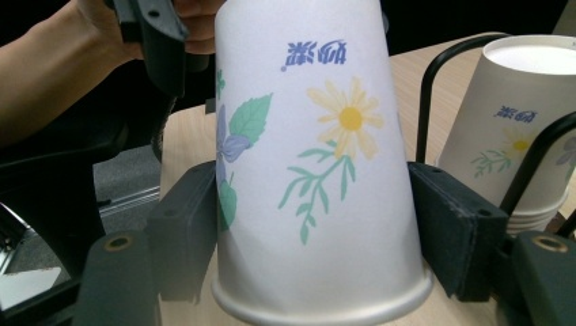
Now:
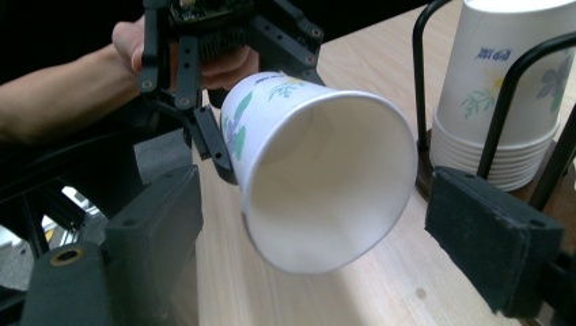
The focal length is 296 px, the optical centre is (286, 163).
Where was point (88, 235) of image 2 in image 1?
[26, 255]
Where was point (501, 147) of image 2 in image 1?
[516, 212]
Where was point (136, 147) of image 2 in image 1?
[97, 160]
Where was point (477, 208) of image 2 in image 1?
on the gripper
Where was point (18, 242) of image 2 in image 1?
out of view
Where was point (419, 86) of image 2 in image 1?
[421, 135]
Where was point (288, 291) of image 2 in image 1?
out of view
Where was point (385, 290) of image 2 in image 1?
out of view
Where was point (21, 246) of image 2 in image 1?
out of view
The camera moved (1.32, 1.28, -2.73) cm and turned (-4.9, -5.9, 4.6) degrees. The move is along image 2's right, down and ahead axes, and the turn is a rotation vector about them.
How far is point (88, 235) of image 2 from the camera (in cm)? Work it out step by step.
In image 1: (26, 255)
Lens distortion: small
Corrected for the turn = (26, 255) rotated by (4.9, 5.9, -4.6) degrees = (87, 239)
Shift in y = 239 - 235 = 4 px, too small to triangulate
Depth by eye ≈ 134.2 cm
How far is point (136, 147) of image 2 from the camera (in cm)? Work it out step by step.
In image 1: (97, 160)
Lens distortion: small
Corrected for the turn = (97, 160) rotated by (4.9, 5.9, -4.6) degrees = (136, 149)
Shift in y = 149 - 147 = 2 px, too small to triangulate
Depth by eye ≈ 182.1 cm
